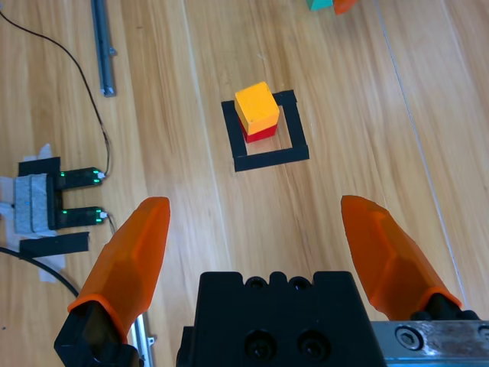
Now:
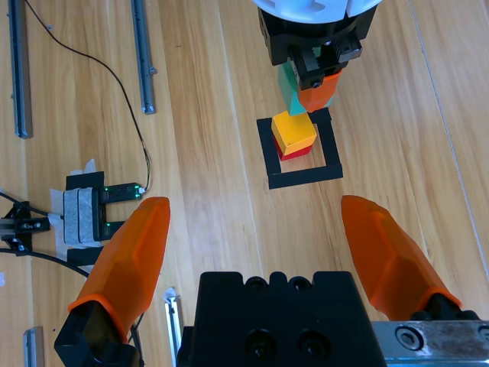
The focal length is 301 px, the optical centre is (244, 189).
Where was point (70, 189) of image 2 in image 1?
[22, 175]
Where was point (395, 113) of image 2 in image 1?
[359, 95]
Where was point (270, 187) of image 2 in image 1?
[236, 170]
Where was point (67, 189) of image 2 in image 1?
[19, 175]
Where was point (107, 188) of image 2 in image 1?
[63, 174]
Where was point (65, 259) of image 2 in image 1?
[17, 250]
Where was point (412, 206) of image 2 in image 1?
[378, 186]
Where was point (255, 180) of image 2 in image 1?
[221, 163]
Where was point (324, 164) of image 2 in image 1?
[290, 146]
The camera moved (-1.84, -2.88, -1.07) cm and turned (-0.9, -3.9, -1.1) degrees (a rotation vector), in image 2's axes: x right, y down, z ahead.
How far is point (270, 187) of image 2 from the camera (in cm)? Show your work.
Match in image 1: (236, 170)
Lens distortion: small
With the camera's turn undone = (236, 170) rotated by (0.9, 3.9, 1.1) degrees = (257, 165)
Disparity in y = 165 - 187 = -22 px
Pixels from centre = 165 - 189 = -24 px
Depth = (focal length * move down - pixels from centre * move ahead) / disparity = (301 * (-2.88) - (-24) * (-1.07)) / (-22) = (-866.88 - 25.68) / (-22) = -892.56 / (-22) = 40.6 cm
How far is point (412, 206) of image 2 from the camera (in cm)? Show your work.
Match in image 1: (378, 186)
Lens distortion: small
With the camera's turn undone = (378, 186) rotated by (0.9, 3.9, 1.1) degrees = (403, 184)
Disparity in y = 184 - 206 = -22 px
Pixels from centre = 184 - 189 = -5 px
Depth = (focal length * move down - pixels from centre * move ahead) / disparity = (301 * (-2.88) - (-5) * (-1.07)) / (-22) = (-866.88 - 5.35) / (-22) = -872.23 / (-22) = 39.6 cm
